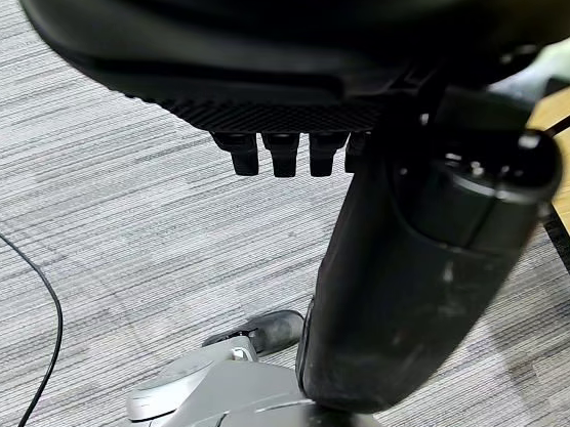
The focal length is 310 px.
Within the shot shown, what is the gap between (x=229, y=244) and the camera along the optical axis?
62.7 cm

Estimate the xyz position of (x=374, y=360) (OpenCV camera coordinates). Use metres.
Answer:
(0.020, 0.033, 0.069)

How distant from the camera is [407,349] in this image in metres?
0.065

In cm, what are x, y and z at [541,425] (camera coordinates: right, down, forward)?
(49.4, 40.9, 56.2)

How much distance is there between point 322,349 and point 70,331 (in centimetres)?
68.2

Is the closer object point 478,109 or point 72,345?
point 478,109

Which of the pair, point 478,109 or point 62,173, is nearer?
point 478,109

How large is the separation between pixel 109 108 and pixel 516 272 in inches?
36.47

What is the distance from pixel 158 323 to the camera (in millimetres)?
596

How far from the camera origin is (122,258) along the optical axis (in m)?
0.624

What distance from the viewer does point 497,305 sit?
609mm

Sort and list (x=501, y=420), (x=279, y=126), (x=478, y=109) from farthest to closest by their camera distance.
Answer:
(x=501, y=420) → (x=279, y=126) → (x=478, y=109)

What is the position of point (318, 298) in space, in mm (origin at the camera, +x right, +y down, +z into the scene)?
(8, 21, 76)

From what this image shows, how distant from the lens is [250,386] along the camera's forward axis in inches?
5.69

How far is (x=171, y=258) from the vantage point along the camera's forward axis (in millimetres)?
623

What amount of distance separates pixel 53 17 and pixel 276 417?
115 millimetres

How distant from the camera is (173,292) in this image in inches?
23.95

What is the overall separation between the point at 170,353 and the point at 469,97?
646 mm

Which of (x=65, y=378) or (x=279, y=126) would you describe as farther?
(x=65, y=378)

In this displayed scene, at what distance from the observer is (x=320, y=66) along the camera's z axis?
0.049m

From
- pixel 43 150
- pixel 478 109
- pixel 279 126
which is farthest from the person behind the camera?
pixel 43 150

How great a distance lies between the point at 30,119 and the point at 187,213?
39.4 cm
